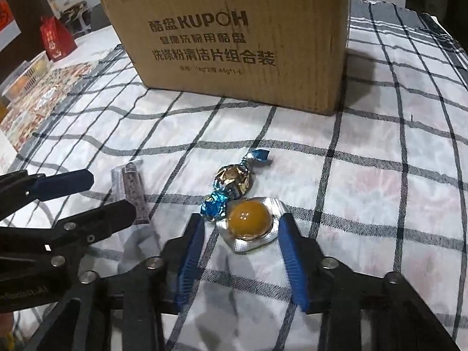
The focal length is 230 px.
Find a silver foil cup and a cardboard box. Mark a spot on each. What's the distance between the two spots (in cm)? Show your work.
Silver foil cup: pixel (276, 209), depth ~ 14.4 cm
Cardboard box: pixel (240, 15), depth ~ 14.3 cm
Offset across the image ~ 13.5 cm
Depth offset = 14.4 - 14.3 = 0.1 cm
Distance = sqrt(offset across the image**2 + depth offset**2) = sqrt(13.5**2 + 0.1**2) = 13.5 cm
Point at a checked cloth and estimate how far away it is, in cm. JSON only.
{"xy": [407, 182], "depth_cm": 13.8}
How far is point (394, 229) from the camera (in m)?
0.122
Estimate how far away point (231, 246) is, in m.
0.140
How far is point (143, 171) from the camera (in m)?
0.194
